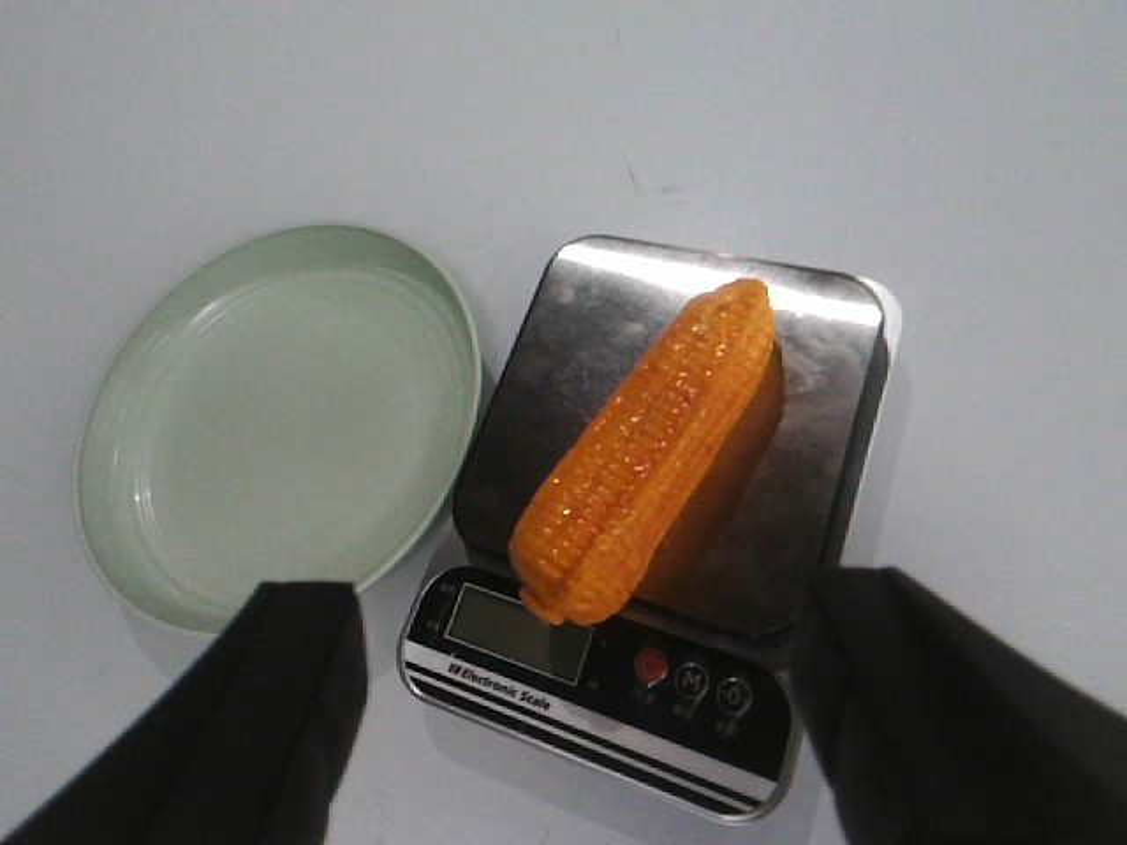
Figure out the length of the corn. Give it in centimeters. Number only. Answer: 13.3
